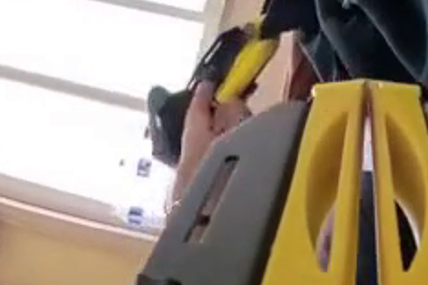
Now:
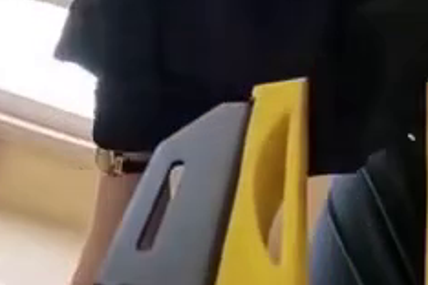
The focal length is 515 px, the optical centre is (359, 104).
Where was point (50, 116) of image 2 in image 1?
[55, 199]
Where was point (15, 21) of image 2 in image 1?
[14, 107]
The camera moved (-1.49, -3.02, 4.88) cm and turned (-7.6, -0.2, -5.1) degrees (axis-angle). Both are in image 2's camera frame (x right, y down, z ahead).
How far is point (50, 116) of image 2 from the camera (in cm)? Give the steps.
Match in image 1: (55, 199)
Lens distortion: too large to triangulate
Depth by eye ~ 177.6 cm
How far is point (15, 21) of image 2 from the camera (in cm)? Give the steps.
Match in image 1: (14, 107)
Lens distortion: too large to triangulate
Depth by eye ~ 175.4 cm
